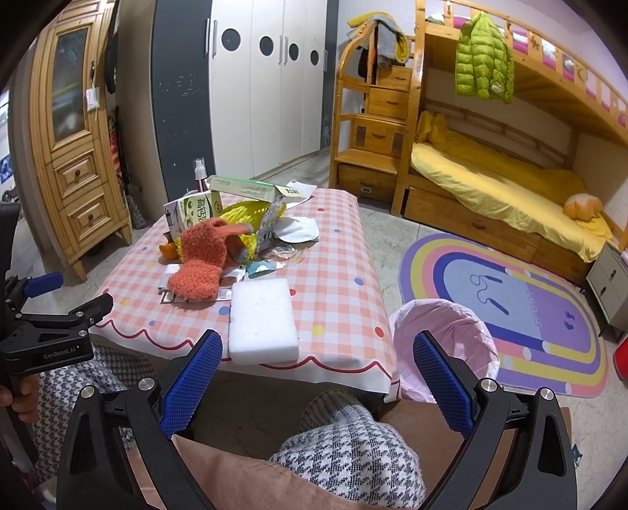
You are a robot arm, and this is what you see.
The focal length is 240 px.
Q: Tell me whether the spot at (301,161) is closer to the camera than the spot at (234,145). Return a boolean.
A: false
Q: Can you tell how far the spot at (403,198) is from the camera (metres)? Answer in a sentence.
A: The depth of the spot at (403,198) is 1.35 m.
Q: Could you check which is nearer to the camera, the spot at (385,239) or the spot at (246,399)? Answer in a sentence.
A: In the comparison between the spot at (385,239) and the spot at (246,399), the closer to the camera is the spot at (246,399).
